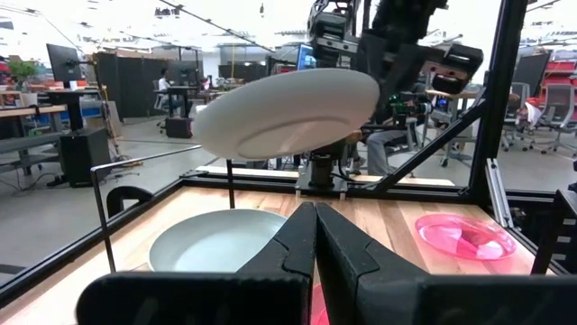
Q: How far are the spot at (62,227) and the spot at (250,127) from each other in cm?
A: I get 279 centimeters.
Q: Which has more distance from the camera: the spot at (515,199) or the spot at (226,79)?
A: I think the spot at (226,79).
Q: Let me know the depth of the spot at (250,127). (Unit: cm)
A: Looks like 24 centimeters.
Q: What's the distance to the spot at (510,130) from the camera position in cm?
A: 457 centimeters.
